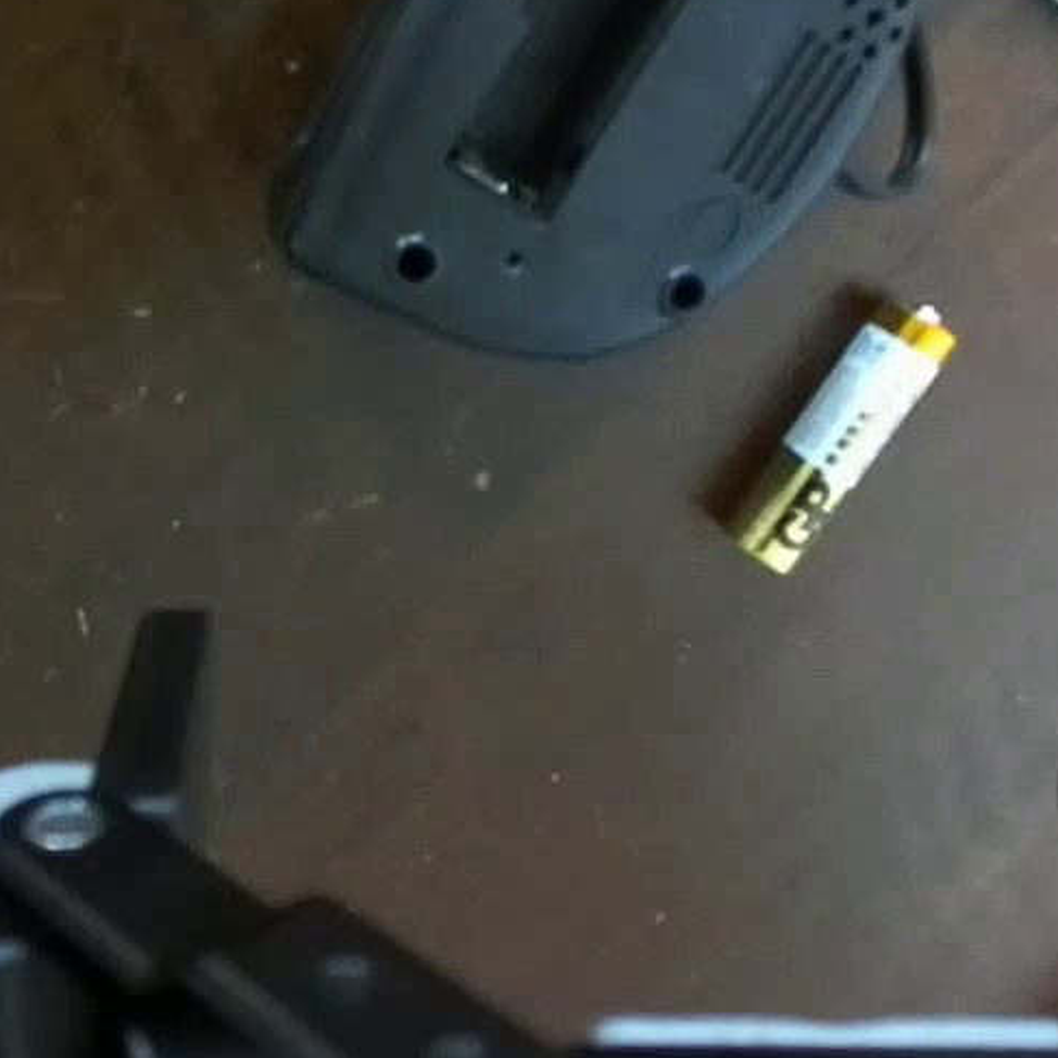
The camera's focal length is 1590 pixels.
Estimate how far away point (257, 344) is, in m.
0.254
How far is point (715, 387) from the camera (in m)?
0.272
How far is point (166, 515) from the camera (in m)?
0.261
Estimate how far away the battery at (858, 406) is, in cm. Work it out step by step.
Actual size ≈ 5.0 cm
Endpoints: (754, 557), (927, 307)
Size in the image = √((927 - 754)² + (557 - 307)²) = 304 px
Distance = focal length · actual size / size in the image = 1590 · 5.0 / 304 = 26.2 cm
